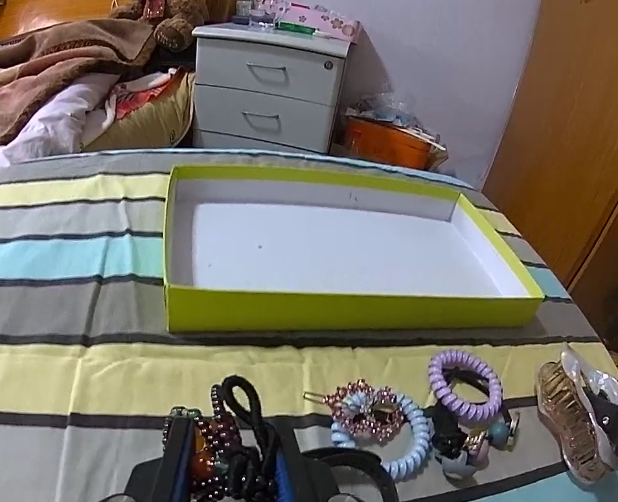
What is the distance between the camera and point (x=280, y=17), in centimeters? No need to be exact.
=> 114 centimeters
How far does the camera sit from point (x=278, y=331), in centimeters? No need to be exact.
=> 23 centimeters
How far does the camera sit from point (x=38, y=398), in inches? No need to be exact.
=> 6 inches
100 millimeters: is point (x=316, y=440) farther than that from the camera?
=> Yes
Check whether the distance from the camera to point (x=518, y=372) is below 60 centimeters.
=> Yes
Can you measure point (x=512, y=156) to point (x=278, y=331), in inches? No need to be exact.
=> 51 inches
